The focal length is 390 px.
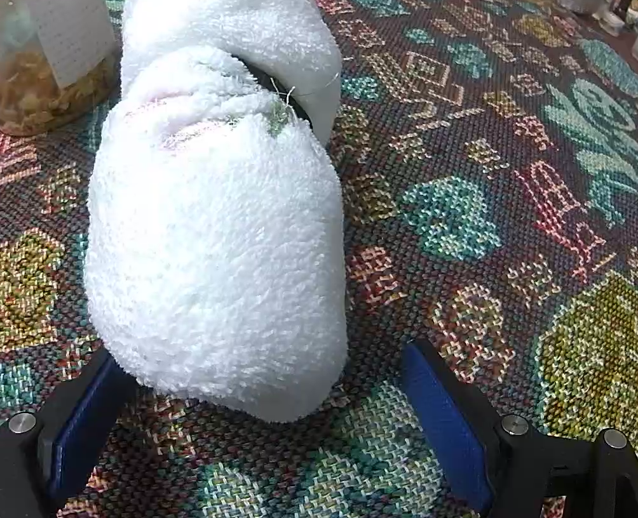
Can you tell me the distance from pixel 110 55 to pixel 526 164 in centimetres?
21.9

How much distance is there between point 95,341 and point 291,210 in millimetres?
87

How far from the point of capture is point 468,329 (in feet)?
0.429

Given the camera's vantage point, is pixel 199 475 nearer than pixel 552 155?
Yes

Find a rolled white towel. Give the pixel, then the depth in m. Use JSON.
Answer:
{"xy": [219, 199], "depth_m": 0.067}

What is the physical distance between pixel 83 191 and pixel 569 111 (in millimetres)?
281

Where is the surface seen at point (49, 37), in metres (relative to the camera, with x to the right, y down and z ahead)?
(-0.112, -0.095, 0.119)

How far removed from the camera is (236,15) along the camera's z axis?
8.9cm

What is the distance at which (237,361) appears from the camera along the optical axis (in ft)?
0.201

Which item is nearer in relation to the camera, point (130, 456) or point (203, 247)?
point (203, 247)

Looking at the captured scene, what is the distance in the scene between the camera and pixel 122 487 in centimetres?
9.1

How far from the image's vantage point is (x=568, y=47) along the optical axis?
0.262m

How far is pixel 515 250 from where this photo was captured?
0.150 meters

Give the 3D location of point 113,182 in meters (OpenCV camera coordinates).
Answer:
(-0.040, -0.015, 0.069)

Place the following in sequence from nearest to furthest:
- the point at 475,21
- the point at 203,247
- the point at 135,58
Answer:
the point at 203,247
the point at 135,58
the point at 475,21

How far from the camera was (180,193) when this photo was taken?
6.6cm

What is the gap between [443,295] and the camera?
0.136 metres
